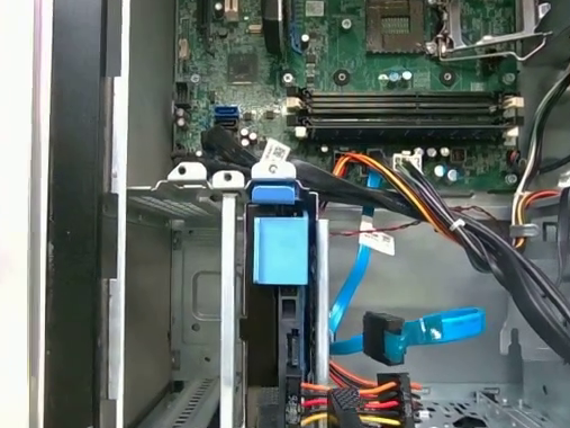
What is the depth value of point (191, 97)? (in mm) 323 millimeters
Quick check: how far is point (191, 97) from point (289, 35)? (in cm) 8.1 centimeters
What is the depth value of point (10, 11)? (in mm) 354 millimeters
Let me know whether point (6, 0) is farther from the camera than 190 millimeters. yes
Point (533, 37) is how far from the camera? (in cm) 29.9 centimeters
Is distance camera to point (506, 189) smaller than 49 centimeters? yes
